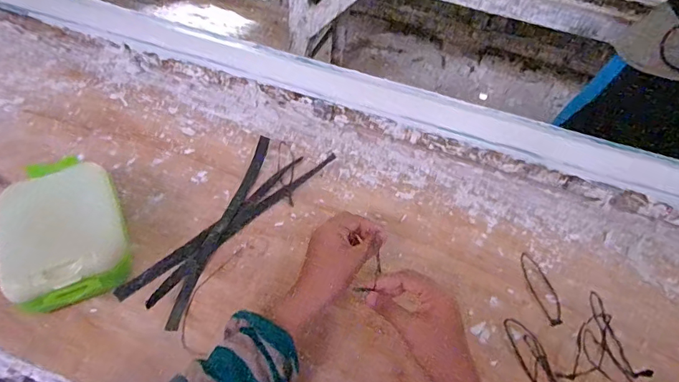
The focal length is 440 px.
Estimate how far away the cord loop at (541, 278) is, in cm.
54.2
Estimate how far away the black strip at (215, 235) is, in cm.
56.2
